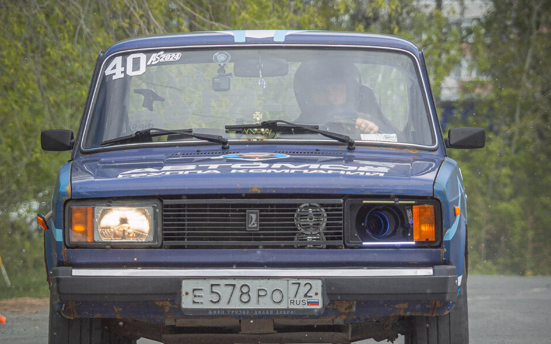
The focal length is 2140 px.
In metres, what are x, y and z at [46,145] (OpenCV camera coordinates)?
(-1.42, -0.16, 13.28)

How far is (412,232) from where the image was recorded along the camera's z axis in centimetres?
1063

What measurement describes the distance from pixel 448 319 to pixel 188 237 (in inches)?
71.3

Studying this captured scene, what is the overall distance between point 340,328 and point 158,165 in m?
1.47

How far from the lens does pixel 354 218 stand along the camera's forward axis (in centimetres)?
1059

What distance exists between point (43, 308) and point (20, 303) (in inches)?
69.2

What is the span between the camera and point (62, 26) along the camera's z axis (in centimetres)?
2886

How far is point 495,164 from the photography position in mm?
56782

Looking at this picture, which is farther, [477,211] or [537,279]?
[477,211]

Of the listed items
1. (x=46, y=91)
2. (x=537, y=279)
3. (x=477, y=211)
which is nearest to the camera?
(x=46, y=91)

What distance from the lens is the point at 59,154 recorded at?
4144 centimetres

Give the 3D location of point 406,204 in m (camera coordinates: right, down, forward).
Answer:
(0.65, 0.16, 10.60)

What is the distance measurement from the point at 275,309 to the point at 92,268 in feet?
3.09

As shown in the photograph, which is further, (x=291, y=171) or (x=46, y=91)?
(x=46, y=91)

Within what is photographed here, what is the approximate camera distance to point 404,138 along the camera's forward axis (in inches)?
493

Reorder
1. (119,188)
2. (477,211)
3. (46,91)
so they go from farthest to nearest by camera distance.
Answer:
1. (477,211)
2. (46,91)
3. (119,188)

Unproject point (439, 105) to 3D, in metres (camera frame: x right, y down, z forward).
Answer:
(4.93, -2.00, 64.45)

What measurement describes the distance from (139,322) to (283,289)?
183 centimetres

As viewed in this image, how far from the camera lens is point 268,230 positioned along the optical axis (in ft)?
34.9

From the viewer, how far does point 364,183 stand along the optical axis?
34.4 feet

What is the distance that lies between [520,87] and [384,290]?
157ft

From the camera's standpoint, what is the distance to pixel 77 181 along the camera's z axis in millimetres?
10836

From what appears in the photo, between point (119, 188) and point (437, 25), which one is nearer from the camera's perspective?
point (119, 188)
